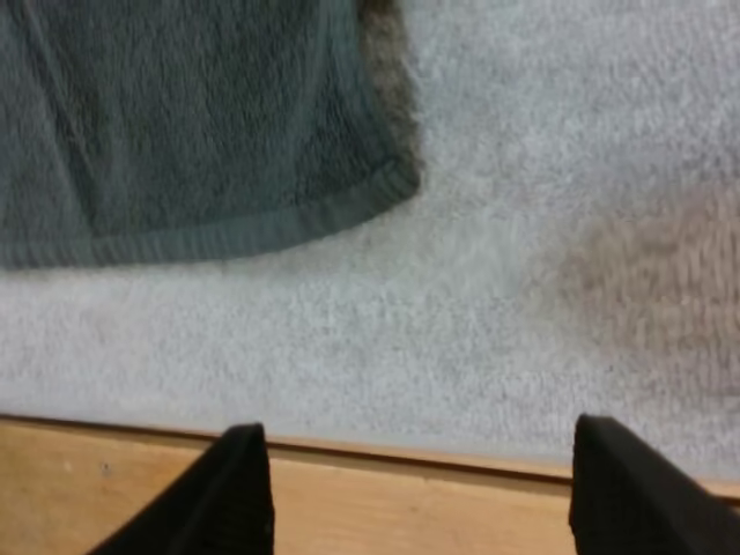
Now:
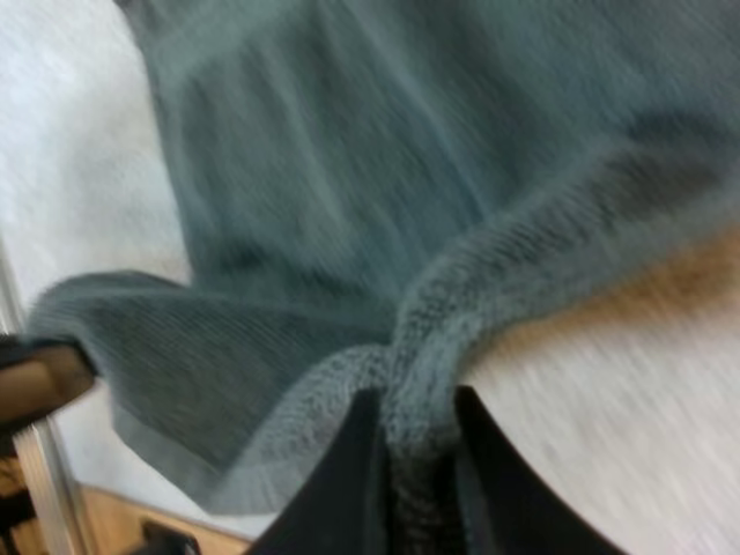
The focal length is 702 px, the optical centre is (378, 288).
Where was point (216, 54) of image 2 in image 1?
out of view
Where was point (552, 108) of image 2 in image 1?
out of view
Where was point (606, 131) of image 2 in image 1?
out of view
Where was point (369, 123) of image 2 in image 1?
out of view
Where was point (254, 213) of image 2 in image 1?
out of view
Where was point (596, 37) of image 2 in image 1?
out of view
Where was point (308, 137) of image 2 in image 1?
out of view
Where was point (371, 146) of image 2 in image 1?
out of view
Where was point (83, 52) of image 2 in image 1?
out of view
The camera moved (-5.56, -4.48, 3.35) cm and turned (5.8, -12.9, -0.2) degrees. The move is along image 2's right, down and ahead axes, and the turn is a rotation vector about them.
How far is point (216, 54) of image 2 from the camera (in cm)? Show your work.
Match in image 1: out of view, so can't triangulate
Estimated depth ~ 30.1 cm
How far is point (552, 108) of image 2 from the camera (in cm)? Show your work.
Match in image 1: out of view, so can't triangulate
Estimated depth ~ 19.4 cm
